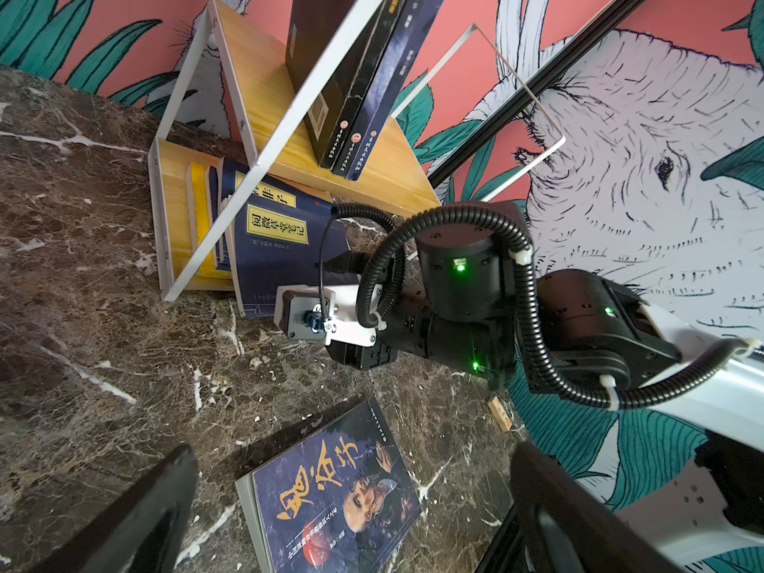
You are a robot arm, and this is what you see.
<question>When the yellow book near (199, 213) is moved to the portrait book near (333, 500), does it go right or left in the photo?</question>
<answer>right</answer>
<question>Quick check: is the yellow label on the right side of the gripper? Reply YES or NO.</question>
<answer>NO</answer>
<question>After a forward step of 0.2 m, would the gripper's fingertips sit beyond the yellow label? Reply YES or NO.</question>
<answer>NO</answer>
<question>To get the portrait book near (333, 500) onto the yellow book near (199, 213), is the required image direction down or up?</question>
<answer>up</answer>
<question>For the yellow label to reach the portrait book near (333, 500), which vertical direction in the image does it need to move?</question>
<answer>down</answer>
